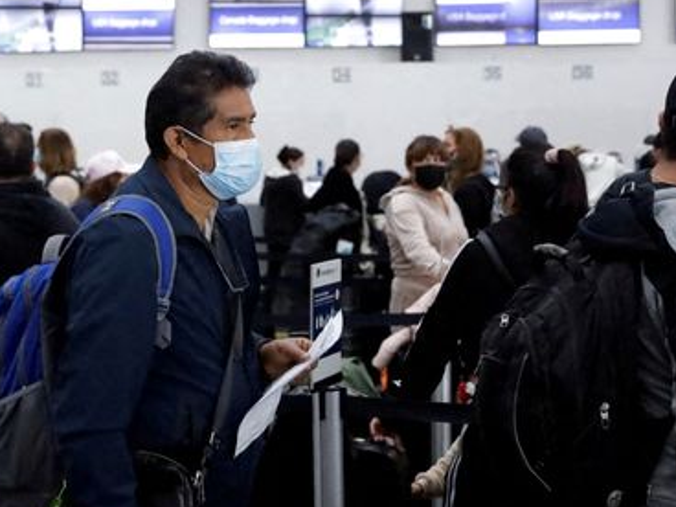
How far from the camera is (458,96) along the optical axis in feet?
42.1

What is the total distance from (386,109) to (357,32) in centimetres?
80

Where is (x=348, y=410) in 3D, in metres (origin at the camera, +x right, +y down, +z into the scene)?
(0.02, 0.42, 3.55)

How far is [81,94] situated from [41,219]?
8364 mm

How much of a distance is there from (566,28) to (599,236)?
10719 millimetres

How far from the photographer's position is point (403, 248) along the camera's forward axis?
20.7 ft

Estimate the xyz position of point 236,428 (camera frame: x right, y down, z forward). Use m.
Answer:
(-0.19, 0.33, 2.47)

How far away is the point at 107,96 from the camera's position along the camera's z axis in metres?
13.2

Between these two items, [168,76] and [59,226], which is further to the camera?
[59,226]

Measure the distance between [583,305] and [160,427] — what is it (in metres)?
0.76

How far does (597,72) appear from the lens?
12768 millimetres

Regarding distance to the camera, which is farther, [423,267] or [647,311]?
[423,267]

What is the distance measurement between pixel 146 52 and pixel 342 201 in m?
3.92

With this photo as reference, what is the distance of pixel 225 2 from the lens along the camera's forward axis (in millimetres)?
12921

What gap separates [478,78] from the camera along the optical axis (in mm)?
12816

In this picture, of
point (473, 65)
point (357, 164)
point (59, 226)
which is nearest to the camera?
point (59, 226)

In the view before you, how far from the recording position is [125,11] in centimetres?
1301

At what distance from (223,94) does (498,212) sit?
217 inches

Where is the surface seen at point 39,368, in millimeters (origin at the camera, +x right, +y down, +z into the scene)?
(-551, 213, 2418)

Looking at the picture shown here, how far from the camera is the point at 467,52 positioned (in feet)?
42.1

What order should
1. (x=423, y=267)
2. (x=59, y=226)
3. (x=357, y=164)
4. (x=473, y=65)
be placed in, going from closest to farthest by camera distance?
(x=59, y=226) < (x=423, y=267) < (x=357, y=164) < (x=473, y=65)

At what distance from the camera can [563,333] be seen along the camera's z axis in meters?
2.28

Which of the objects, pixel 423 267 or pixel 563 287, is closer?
pixel 563 287
